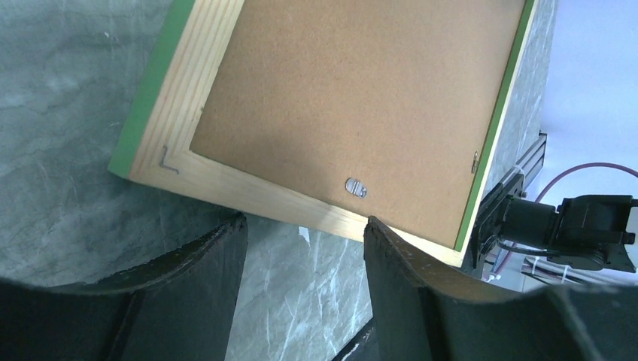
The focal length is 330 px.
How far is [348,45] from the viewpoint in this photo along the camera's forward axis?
16.6 cm

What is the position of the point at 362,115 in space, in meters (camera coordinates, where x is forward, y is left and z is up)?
(0.185, -0.025, 0.038)

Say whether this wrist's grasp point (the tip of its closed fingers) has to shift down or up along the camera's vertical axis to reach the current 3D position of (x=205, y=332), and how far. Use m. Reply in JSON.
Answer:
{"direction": "down", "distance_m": 0.026}

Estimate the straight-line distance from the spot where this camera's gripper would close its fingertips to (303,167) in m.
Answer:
0.03

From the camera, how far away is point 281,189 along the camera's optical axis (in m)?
0.14

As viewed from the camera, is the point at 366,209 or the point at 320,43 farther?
the point at 366,209

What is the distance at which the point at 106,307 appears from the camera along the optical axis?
50 millimetres

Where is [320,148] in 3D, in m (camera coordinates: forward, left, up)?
(0.165, -0.001, 0.017)

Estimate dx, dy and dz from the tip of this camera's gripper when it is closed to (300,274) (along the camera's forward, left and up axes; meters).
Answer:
(0.041, 0.004, -0.036)

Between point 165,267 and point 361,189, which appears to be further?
point 361,189

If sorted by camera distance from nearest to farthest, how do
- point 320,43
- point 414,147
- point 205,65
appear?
point 205,65 < point 320,43 < point 414,147

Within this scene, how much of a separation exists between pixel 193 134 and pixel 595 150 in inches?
29.51

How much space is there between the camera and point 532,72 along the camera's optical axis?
1.588 ft

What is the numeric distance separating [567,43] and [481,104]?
39.4 centimetres

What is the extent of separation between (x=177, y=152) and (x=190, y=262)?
3.7 centimetres

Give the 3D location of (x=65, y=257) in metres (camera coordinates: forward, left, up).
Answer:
(0.105, 0.082, -0.024)

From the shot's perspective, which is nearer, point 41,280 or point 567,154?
point 41,280

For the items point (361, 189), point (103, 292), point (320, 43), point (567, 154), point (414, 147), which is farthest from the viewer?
point (567, 154)

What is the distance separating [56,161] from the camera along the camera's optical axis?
0.323 ft

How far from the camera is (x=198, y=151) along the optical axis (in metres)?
0.11

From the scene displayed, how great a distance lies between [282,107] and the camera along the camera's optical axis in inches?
5.60

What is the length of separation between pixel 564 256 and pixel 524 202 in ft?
0.28

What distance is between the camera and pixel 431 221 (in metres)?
0.28

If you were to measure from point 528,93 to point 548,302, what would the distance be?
567mm

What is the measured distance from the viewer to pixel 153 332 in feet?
0.21

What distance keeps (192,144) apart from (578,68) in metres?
0.70

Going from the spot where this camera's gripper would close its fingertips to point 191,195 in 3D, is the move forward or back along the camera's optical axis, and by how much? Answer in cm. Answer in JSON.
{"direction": "back", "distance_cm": 3.8}
